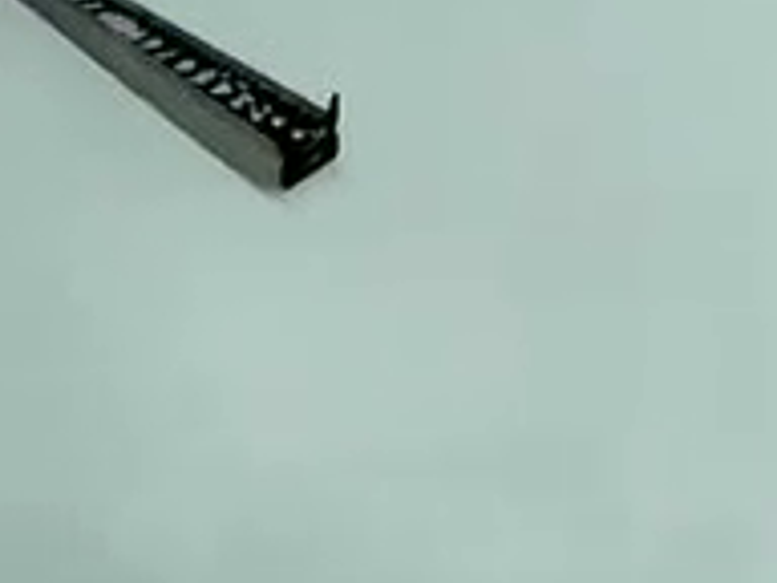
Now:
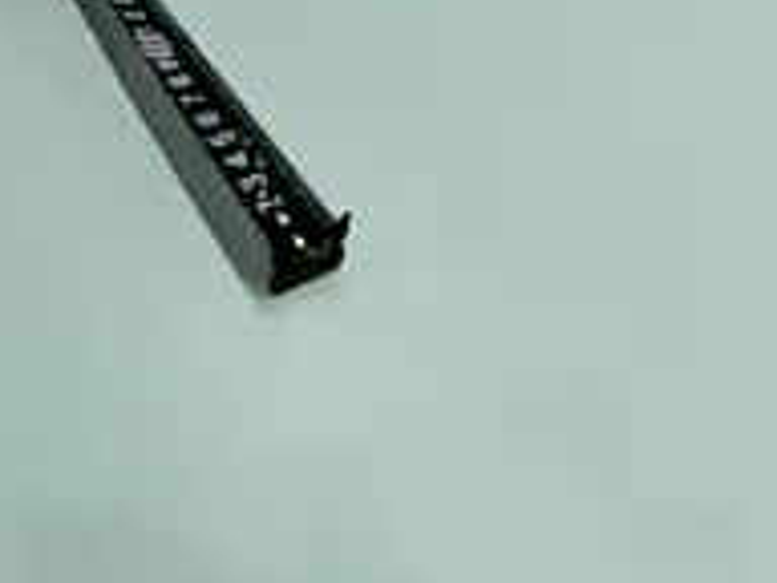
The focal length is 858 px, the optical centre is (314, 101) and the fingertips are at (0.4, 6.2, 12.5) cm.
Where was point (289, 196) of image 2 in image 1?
[276, 103]
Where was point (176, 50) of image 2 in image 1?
[140, 23]
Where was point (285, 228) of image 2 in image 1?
[282, 128]
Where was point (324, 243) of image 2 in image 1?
[320, 131]
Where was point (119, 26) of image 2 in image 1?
[80, 17]
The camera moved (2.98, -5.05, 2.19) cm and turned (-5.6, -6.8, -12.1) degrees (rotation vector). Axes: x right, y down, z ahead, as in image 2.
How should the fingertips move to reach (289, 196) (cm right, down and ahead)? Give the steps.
Match in image 1: (276, 103)
Lens distortion: small
Corrected for the turn = (276, 103) rotated by (5.6, 6.8, 12.1) degrees = (387, 22)
Shift in y = 22 - 196 = -174 px
Pixels from centre = 22 - 101 = -79 px
Depth = (focal length * move down - pixels from centre * move ahead) / shift = (858 * (-5.05) - (-79) * 2.19) / (-174) = (-4332.9 - (-173.01)) / (-174) = -4159.89 / (-174) = 23.9 cm
Right of the camera = (x - centre x) * depth / focal length = (289 - 314) * 23.9 / 858 = -0.7 cm
Down from the camera = (y - centre y) * depth / focal length = (196 - 101) * 23.9 / 858 = 2.6 cm
Offset = (right, down, depth) - fingertips = (-0.7, 2.6, 23.9) - (0.4, 6.2, 12.5) = (-1.1, -3.6, 11.4) cm
Would the fingertips close on that exact spot? no
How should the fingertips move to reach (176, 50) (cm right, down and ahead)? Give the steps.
Match in image 1: (140, 23)
Lens distortion: small
Corrected for the turn = (140, 23) rotated by (5.6, 6.8, 12.1) degrees = (270, -84)
Shift in y = -84 - 50 = -134 px
Pixels from centre = -84 - 101 = -185 px
Depth = (focal length * move down - pixels from centre * move ahead) / shift = (858 * (-5.05) - (-185) * 2.19) / (-134) = (-4332.9 - (-405.15)) / (-134) = -3927.75 / (-134) = 29.3 cm
Right of the camera = (x - centre x) * depth / focal length = (176 - 314) * 29.3 / 858 = -4.7 cm
Down from the camera = (y - centre y) * depth / focal length = (50 - 101) * 29.3 / 858 = -1.7 cm
Offset = (right, down, depth) - fingertips = (-4.7, -1.7, 29.3) - (0.4, 6.2, 12.5) = (-5.1, -7.9, 16.8) cm
Would the fingertips close on that exact spot? no
